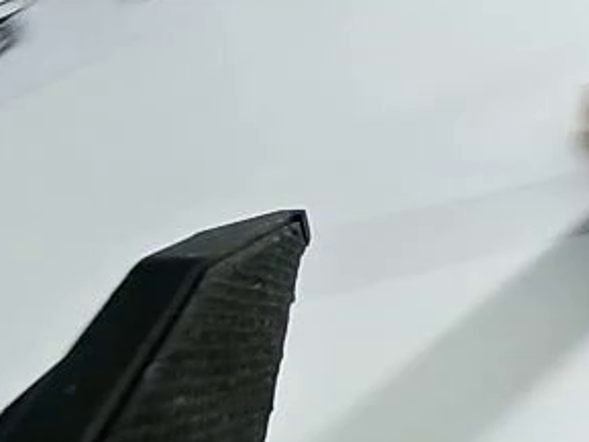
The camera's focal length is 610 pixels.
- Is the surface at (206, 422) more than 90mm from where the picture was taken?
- No.
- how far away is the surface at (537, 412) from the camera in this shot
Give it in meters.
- 0.199m.
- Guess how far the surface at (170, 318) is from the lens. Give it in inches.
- 2.7in.
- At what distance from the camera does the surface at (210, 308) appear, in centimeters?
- 7.4cm.
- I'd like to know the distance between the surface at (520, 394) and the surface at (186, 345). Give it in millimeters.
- 170mm.
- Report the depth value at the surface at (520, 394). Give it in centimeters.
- 20.6cm.
